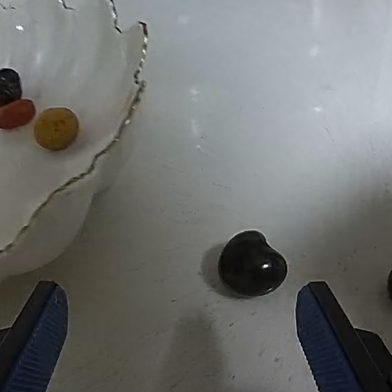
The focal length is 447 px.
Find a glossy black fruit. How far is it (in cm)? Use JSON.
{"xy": [250, 263], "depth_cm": 18.1}
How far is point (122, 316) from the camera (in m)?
0.192
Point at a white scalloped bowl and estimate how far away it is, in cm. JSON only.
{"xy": [71, 204], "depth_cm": 16.6}
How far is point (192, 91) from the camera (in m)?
0.307
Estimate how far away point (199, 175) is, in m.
0.249
